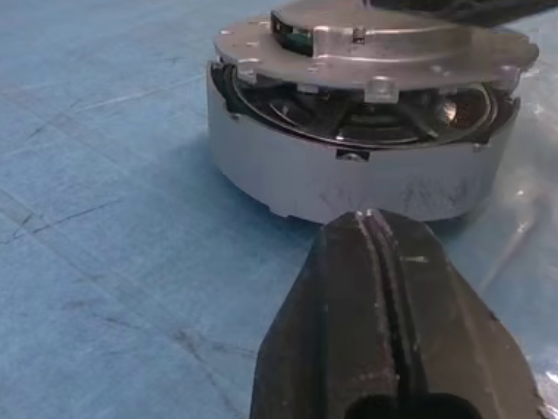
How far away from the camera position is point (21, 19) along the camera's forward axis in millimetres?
283

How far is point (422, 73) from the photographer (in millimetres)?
135

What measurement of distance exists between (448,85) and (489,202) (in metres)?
0.059

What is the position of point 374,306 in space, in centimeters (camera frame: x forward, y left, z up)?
(6.9, -1.1, -1.2)

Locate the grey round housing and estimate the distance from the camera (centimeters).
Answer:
(352,157), 14.0 centimeters

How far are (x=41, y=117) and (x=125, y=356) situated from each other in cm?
11.6

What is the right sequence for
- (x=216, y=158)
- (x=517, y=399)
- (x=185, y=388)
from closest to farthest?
(x=517, y=399) < (x=185, y=388) < (x=216, y=158)

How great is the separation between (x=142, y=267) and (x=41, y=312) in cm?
2.6

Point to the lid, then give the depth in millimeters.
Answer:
(400, 44), 138 millimeters

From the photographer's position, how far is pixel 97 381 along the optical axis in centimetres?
12.3

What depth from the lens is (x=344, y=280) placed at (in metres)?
0.073

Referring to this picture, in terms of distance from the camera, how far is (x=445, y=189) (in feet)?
0.488

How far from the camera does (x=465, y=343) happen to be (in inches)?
2.49

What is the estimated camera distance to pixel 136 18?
0.957ft

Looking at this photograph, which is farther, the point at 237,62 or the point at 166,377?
the point at 237,62

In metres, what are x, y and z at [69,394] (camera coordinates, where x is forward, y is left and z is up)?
(0.120, 0.043, -0.038)

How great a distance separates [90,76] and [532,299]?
18.6cm

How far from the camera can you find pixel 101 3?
1.005ft

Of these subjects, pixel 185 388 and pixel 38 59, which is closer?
pixel 185 388
